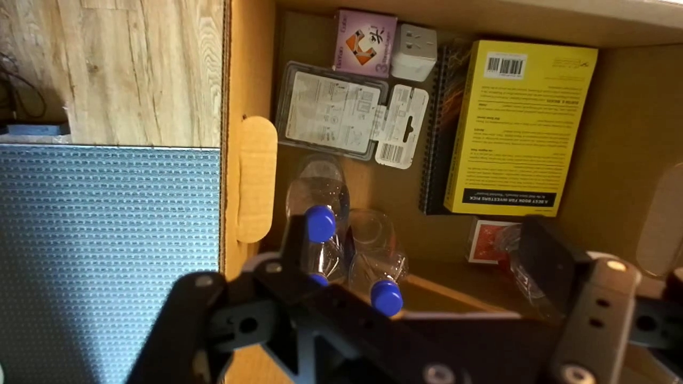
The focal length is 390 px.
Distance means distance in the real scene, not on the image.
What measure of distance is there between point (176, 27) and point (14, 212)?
0.854 metres

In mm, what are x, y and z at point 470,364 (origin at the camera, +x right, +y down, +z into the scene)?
(26, 36, 82)

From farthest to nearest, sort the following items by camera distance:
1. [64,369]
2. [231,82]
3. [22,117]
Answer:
[64,369] > [22,117] > [231,82]

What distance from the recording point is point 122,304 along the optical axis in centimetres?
149.4

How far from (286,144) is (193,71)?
3.099 ft

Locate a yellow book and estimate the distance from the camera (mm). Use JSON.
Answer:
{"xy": [518, 128], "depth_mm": 470}

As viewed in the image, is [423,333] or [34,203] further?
[34,203]

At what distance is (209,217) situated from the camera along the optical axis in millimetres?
1404

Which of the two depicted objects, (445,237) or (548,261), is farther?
(445,237)

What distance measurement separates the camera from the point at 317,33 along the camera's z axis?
45.1 cm

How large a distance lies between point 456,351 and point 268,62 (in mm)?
375

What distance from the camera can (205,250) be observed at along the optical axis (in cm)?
144.5

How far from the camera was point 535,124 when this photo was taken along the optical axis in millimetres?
470

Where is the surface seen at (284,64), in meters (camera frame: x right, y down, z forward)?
(-0.070, -0.151, 0.459)

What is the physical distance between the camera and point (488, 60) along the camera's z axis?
17.41 inches

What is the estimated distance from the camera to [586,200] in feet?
1.525

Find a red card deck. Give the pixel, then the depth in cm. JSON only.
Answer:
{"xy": [486, 241], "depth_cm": 54.3}

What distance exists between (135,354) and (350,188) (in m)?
1.500

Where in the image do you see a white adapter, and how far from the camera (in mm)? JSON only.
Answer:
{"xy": [414, 50], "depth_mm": 423}

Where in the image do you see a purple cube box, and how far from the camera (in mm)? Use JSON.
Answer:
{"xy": [365, 42], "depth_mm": 409}

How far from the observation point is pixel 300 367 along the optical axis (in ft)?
0.330
